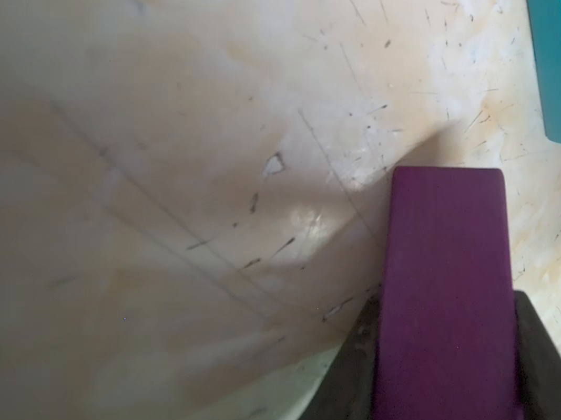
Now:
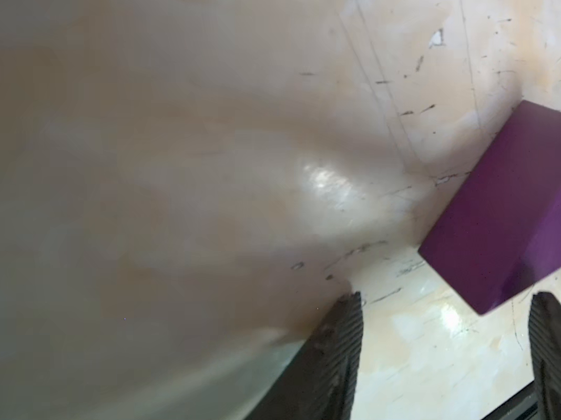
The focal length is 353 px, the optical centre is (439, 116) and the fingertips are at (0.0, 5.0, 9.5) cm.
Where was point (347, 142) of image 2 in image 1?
[164, 330]
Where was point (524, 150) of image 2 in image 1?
[415, 245]
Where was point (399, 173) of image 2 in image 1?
[259, 332]
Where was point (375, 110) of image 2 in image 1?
[196, 279]
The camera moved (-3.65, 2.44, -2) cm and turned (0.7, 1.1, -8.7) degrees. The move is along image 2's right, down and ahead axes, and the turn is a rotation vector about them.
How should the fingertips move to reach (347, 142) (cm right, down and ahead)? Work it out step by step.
Match in image 1: (164, 330)
Lens distortion: small
Corrected for the turn = (164, 330) rotated by (-0.7, -1.1, 8.7) degrees = (121, 294)
Disparity in x = 121 - 347 = -226 px
Pixels from centre = 121 - 439 = -318 px
Depth = (focal length * move right - pixels from centre * move ahead) / disparity = (353 * (-3.65) - (-318) * (-2)) / (-226) = (-1288.45 - 636) / (-226) = -1924.45 / (-226) = 8.5 cm
Right of the camera = (x - centre x) * depth / focal length = (347 - 439) * 8.5 / 353 = -2.2 cm
Down from the camera = (y - centre y) * depth / focal length = (142 - 116) * 8.5 / 353 = 0.6 cm
From the fingertips = (right, down, depth) - fingertips = (-2.2, 0.6, 8.5) - (0.0, 5.0, 9.5) = (-2.2, -4.4, -1.0) cm
Between the fingers? no
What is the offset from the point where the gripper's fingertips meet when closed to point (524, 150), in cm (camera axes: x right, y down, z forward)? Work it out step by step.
Match in image 1: (415, 245)
Lens distortion: small
Corrected for the turn = (415, 245) rotated by (-0.7, -1.1, 8.7) degrees = (388, 244)
Disparity in x = 388 - 524 = -136 px
Pixels from centre = 388 - 439 = -51 px
Depth = (focal length * move right - pixels from centre * move ahead) / disparity = (353 * (-3.65) - (-51) * (-2)) / (-136) = (-1288.45 - 102) / (-136) = -1390.45 / (-136) = 10.2 cm
Right of the camera = (x - centre x) * depth / focal length = (524 - 439) * 10.2 / 353 = 2.5 cm
Down from the camera = (y - centre y) * depth / focal length = (150 - 116) * 10.2 / 353 = 1.0 cm
From the fingertips = (right, down, depth) - fingertips = (2.5, 1.0, 10.2) - (0.0, 5.0, 9.5) = (2.5, -4.0, 0.7) cm
Between the fingers? no
